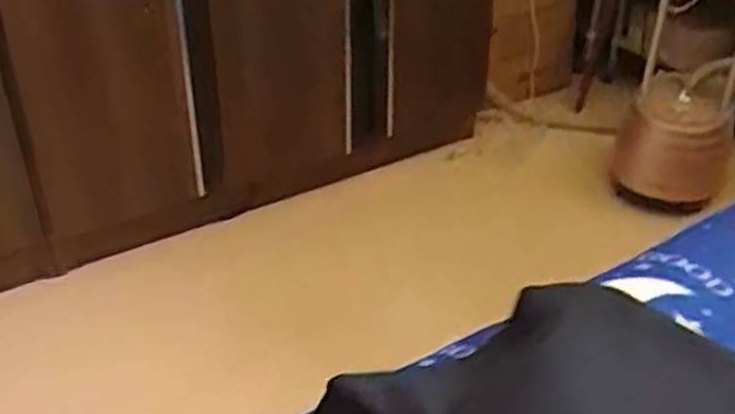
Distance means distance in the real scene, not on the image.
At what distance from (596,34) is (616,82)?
0.178 m

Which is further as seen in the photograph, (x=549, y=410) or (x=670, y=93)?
(x=670, y=93)

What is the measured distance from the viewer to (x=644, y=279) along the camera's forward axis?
794 mm

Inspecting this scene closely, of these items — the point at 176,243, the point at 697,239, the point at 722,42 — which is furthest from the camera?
the point at 722,42

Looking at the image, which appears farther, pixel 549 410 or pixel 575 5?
pixel 575 5

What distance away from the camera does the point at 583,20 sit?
2282 mm

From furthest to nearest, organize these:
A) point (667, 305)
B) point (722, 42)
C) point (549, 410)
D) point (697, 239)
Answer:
1. point (722, 42)
2. point (697, 239)
3. point (667, 305)
4. point (549, 410)

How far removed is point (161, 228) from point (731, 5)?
1.592m

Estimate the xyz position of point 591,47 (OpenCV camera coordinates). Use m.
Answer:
(0.650, -0.463, 2.331)

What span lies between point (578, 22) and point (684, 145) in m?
0.687

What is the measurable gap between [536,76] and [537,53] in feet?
0.231

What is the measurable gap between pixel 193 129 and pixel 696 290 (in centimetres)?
105.2

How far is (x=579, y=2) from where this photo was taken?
7.392 ft

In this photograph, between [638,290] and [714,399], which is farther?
[638,290]

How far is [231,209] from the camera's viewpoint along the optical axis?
1868 millimetres

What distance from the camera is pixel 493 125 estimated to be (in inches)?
81.50

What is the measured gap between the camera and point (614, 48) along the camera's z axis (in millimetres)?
2366

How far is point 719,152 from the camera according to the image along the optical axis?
1.720 m

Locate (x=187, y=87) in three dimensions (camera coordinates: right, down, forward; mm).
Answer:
(-312, -207, 1396)

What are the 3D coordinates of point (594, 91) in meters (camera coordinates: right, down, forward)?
(0.673, -0.342, 2.379)

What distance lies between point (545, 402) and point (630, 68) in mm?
2079

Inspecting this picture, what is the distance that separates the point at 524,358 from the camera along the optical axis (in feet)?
1.850

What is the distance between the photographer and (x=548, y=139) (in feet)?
6.701
